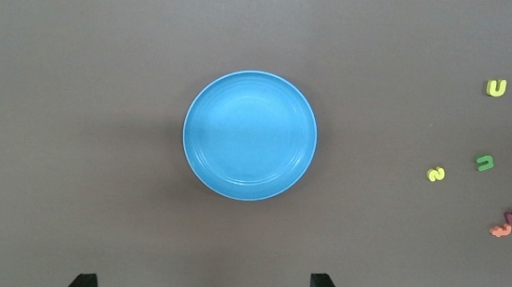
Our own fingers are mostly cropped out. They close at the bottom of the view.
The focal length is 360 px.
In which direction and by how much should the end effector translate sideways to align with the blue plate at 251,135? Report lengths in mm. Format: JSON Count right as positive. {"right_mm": 45}
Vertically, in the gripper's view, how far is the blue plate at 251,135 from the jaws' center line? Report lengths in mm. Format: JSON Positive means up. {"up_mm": 44}
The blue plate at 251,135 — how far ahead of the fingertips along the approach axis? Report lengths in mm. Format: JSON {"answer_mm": 388}
